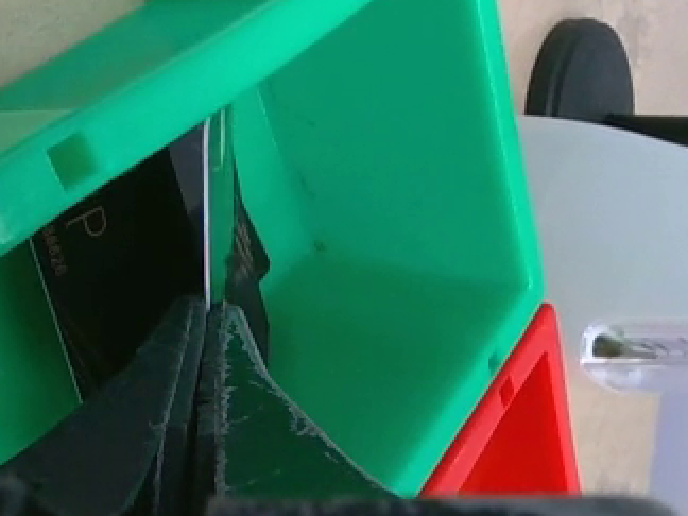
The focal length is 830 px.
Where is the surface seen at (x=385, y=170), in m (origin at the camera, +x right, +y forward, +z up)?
(0.011, 0.234, 0.025)

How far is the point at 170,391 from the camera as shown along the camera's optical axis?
100mm

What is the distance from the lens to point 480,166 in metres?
0.22

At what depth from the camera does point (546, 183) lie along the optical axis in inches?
12.81

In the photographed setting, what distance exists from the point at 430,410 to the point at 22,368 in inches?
3.97

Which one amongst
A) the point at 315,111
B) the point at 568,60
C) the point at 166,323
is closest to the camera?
the point at 166,323

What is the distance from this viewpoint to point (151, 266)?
18.1cm

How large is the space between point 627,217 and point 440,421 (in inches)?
5.36

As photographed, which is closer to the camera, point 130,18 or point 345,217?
point 130,18

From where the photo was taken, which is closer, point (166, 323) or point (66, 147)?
point (66, 147)

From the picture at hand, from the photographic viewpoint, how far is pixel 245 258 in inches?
8.43

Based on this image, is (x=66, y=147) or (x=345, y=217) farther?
(x=345, y=217)

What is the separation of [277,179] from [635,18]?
357mm

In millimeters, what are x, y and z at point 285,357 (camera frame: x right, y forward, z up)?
(-17, 243, -29)

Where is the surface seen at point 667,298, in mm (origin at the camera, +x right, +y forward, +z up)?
(108, 295, -13)

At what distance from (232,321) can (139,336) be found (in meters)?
0.06

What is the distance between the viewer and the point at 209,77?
0.13 m

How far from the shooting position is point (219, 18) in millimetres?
170

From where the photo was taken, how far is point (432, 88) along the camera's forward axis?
20.7 cm

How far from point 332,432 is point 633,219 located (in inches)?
5.97

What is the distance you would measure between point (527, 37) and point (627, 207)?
12.8 centimetres

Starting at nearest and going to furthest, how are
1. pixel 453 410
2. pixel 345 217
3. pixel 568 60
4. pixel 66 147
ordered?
pixel 66 147, pixel 453 410, pixel 345 217, pixel 568 60

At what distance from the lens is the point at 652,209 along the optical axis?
1.004 feet
